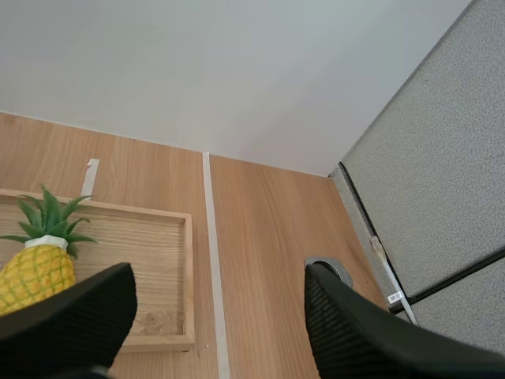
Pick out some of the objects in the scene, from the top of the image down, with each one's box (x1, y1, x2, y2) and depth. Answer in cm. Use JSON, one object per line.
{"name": "gray partition panel", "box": [343, 0, 505, 296], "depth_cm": 43.5}
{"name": "yellow toy pineapple", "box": [0, 186, 95, 316], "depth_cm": 25.0}
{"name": "wooden tray", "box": [0, 189, 194, 352], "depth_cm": 36.6}
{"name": "white cable", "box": [370, 236, 418, 325], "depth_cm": 49.4}
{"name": "gray metal cable grommet", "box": [305, 257, 353, 288], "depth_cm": 46.7}
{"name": "gray partition panel", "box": [412, 258, 505, 354], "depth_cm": 37.1}

